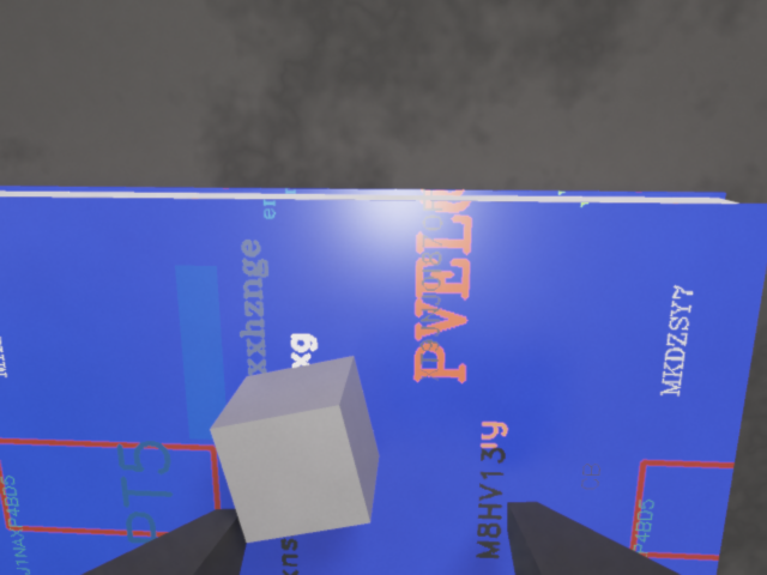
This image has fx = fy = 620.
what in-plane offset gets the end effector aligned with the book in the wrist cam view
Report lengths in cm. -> right 1.7, then up 4.5
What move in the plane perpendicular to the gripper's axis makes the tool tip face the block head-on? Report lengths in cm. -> left 1.7, then up 2.8
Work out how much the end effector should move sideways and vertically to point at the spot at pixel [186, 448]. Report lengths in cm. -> left 5.6, then up 0.9
